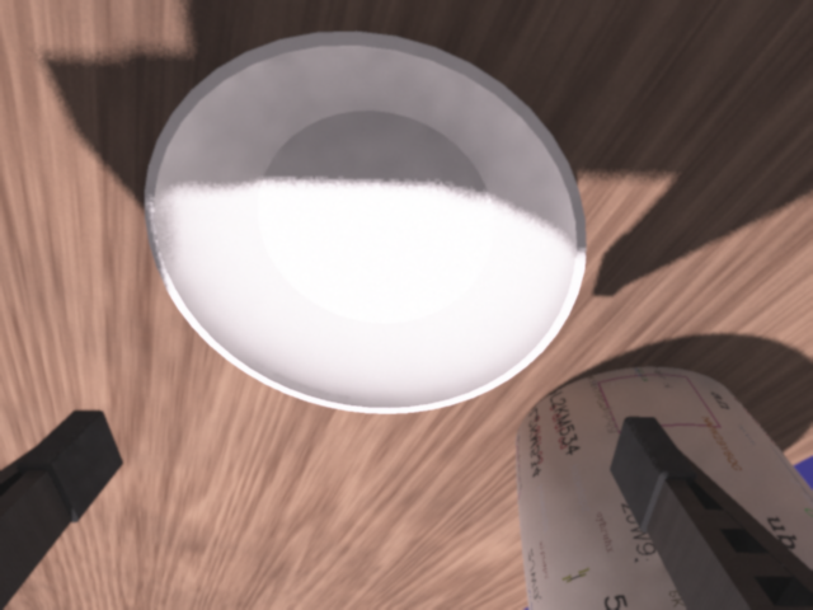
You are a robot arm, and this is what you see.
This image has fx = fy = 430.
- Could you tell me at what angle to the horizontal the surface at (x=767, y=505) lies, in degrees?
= 89
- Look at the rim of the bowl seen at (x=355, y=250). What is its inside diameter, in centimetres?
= 8.9
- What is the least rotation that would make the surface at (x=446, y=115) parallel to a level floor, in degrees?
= 43
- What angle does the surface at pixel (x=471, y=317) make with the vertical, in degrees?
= 47
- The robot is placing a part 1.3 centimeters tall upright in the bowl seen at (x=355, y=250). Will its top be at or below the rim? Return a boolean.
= true
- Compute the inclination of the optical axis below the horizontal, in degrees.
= 51
